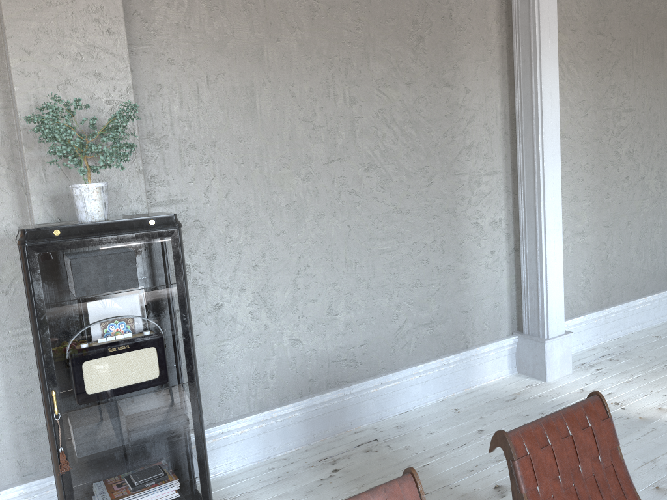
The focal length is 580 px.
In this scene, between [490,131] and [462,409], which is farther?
[490,131]

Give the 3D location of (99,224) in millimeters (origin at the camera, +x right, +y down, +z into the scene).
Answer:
(-976, -97, 2178)

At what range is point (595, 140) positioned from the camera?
15.1ft

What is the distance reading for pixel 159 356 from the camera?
2319 millimetres

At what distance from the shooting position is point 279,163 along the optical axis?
126 inches

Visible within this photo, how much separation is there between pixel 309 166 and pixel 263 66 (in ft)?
1.95

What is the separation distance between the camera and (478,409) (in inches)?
146

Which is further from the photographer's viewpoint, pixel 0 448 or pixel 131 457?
pixel 0 448

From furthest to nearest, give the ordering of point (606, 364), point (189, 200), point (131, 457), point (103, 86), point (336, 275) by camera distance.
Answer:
point (606, 364) → point (336, 275) → point (189, 200) → point (103, 86) → point (131, 457)

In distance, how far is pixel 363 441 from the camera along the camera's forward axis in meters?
3.40

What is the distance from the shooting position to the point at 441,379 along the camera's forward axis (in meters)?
3.93

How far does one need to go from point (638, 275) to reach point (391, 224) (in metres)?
2.70

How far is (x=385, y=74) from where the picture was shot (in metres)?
3.51

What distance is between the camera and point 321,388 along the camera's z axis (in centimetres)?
345

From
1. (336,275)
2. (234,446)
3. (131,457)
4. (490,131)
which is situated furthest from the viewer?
(490,131)

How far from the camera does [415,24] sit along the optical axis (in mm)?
3599

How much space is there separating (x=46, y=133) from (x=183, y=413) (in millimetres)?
1204

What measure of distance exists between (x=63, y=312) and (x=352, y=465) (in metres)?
1.74

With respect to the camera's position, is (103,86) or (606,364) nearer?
(103,86)

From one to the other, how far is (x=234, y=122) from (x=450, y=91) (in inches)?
59.5

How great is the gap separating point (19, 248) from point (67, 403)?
1.97 feet

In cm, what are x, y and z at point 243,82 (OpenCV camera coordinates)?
(-60, -89, 305)

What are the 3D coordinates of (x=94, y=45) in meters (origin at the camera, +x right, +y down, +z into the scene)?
(-1.14, -0.88, 2.48)
